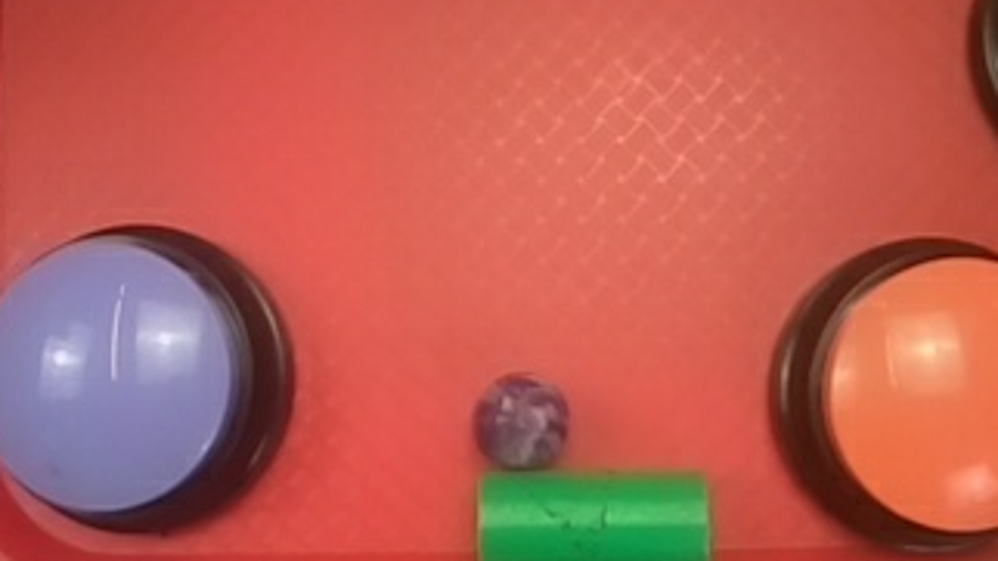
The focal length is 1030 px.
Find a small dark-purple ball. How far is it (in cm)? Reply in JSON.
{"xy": [519, 419], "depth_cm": 27.3}
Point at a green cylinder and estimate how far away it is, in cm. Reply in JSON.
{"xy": [590, 525], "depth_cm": 26.3}
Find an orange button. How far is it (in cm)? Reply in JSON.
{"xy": [956, 395], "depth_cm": 25.7}
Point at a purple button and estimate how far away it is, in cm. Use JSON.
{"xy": [110, 376], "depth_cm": 25.4}
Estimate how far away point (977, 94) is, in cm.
30.0
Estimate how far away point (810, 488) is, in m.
0.284
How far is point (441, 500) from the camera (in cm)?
28.9
